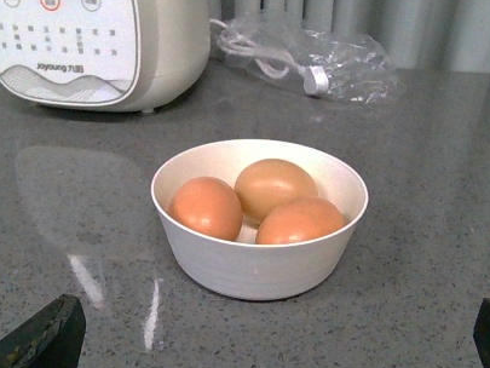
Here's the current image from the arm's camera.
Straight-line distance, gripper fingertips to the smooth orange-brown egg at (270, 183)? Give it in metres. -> About 0.184 m.
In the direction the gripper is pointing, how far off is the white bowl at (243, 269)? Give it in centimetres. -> About 10.5 cm.
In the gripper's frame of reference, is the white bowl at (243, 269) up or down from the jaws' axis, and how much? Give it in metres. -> 0.071 m down.
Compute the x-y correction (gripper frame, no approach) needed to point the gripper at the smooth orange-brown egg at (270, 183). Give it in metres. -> 0.014 m right, 0.061 m down.
